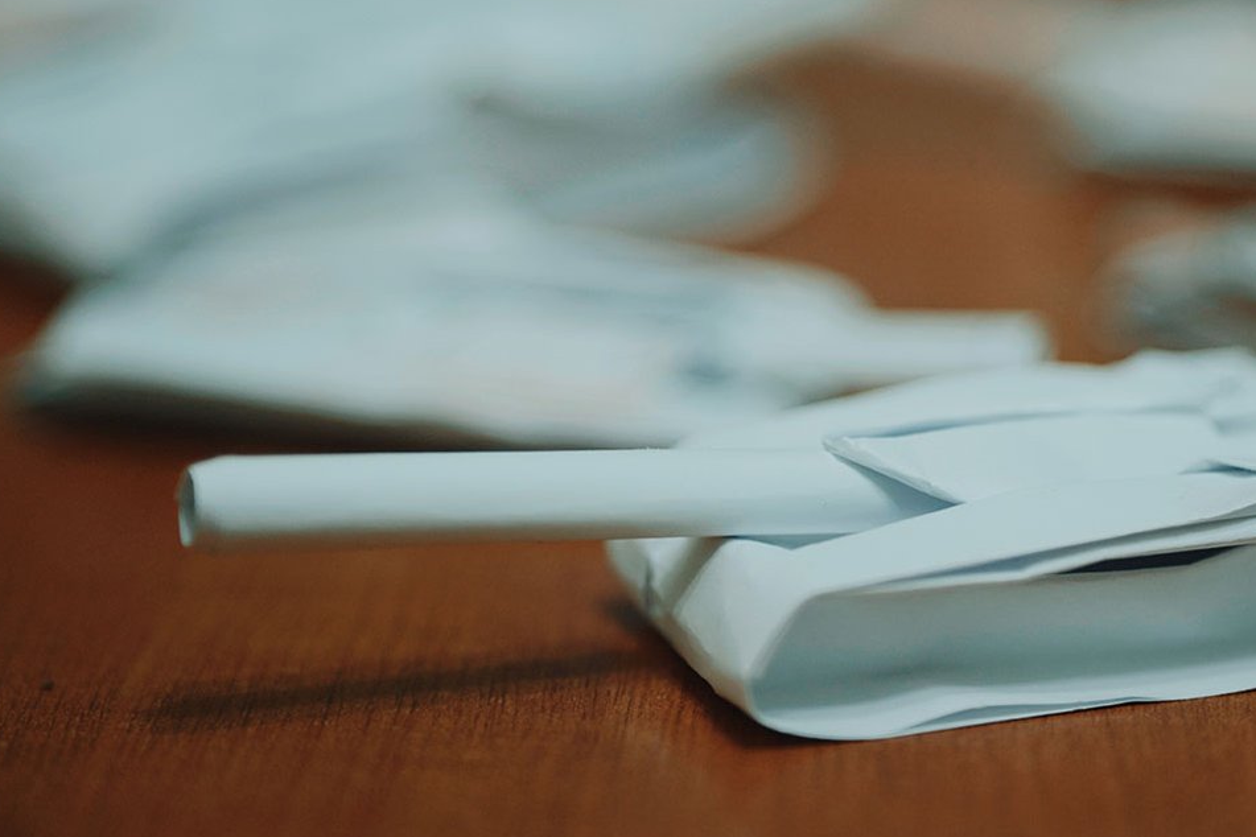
As the crow flies, the rolled paper tube at (530, 495) to the white origami figure at (1001, 534) is 4 cm.
From pixel (1071, 553) to pixel (876, 658) it is 2 cm.
The rolled paper tube at (530, 495) is at a depth of 18 cm.
In camera coordinates, pixel (876, 658) has a depth of 19 cm.
The white origami figure at (1001, 534) lies at roughly 18 cm from the camera.
Seen from the camera, pixel (848, 510) lies at a depth of 19 cm.
